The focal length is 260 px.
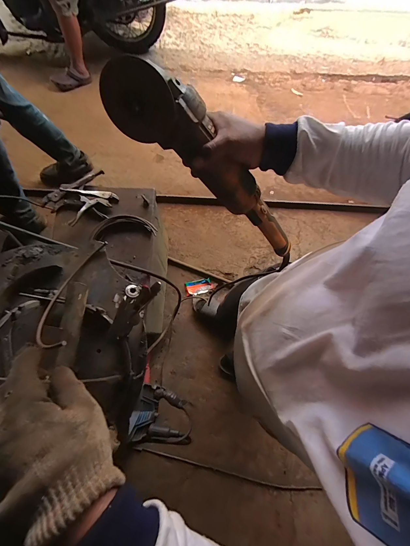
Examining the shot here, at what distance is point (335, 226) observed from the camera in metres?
1.403

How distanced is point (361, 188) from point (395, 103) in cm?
207.1

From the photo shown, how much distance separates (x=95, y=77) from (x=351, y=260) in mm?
2108

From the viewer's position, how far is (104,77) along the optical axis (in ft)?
0.956

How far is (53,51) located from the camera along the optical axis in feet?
5.788

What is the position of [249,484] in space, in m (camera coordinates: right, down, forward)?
(0.180, 0.857, 1.054)

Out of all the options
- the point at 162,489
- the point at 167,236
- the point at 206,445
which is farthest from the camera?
the point at 167,236

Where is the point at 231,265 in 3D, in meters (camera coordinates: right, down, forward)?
(0.138, -0.038, 1.351)

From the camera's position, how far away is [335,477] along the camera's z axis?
200 mm

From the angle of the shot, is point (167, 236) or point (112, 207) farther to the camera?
point (167, 236)

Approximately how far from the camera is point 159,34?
179.6 centimetres

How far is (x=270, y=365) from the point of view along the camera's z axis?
0.951 ft

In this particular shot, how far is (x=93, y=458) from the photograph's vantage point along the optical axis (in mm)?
210

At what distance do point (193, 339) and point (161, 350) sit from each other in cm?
15.8

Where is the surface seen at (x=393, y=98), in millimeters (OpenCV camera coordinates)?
(1291, -1193, 1784)

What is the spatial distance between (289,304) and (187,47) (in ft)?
7.704

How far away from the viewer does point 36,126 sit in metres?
1.113

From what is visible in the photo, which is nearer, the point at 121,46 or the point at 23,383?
the point at 23,383

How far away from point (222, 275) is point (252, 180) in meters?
0.935

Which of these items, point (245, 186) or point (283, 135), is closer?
point (283, 135)

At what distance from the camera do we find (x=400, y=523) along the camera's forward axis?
15.4 cm

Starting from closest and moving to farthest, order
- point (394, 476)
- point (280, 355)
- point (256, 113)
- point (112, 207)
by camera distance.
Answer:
point (394, 476)
point (280, 355)
point (112, 207)
point (256, 113)

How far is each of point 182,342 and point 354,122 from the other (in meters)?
1.904
